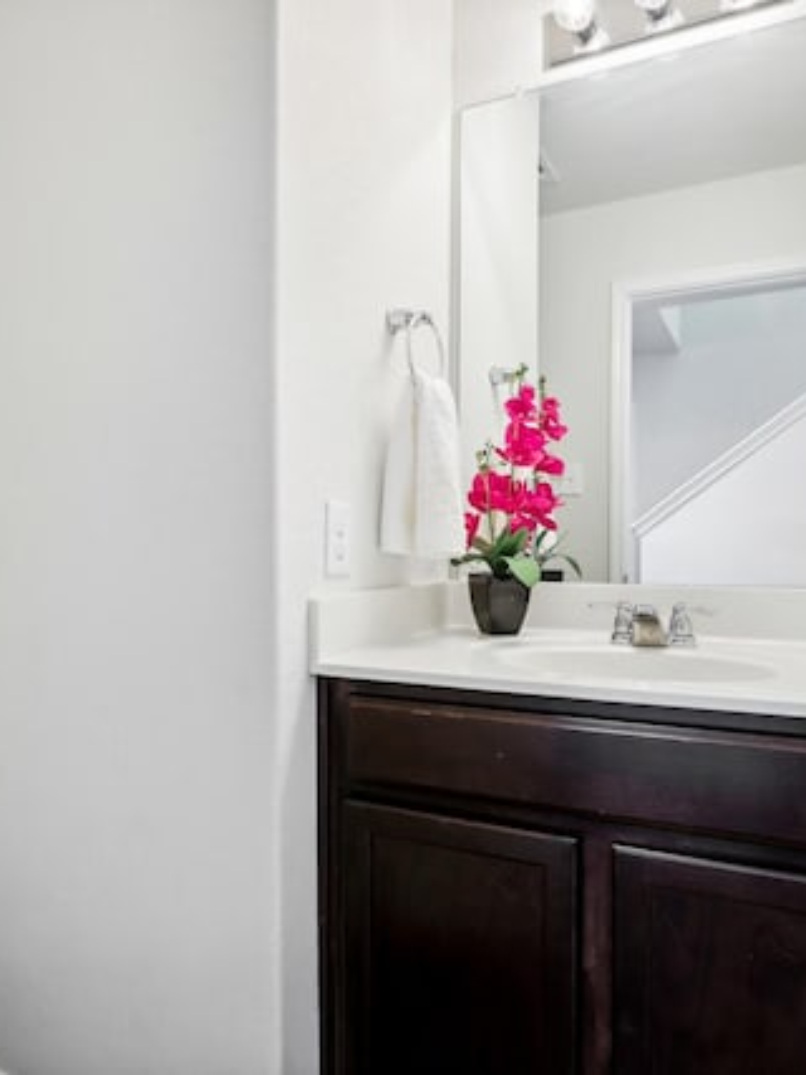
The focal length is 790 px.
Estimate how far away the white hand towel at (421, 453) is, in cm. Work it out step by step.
Endpoints: (427, 371), (420, 558)
True span ≈ 35.2 cm
Span in pixels = √((427 − 420)² + (558 − 371)²) = 187 px
Distance = focal length × true span ÷ span in pixels = 790 × 35.2 ÷ 187 = 148.7 cm
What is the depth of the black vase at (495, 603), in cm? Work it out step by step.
Endpoints: (491, 572), (491, 636)
True span ≈ 13.5 cm
Span in pixels = 636 − 572 = 64 px
Distance = focal length × true span ÷ span in pixels = 790 × 13.5 ÷ 64 = 166.6 cm
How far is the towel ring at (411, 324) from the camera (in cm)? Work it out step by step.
Endpoints: (386, 310), (446, 355)
True span ≈ 14.9 cm
Span in pixels = √((446 − 386)² + (355 − 310)²) = 75 px
Distance = focal length × true span ÷ span in pixels = 790 × 14.9 ÷ 75 = 156.9 cm
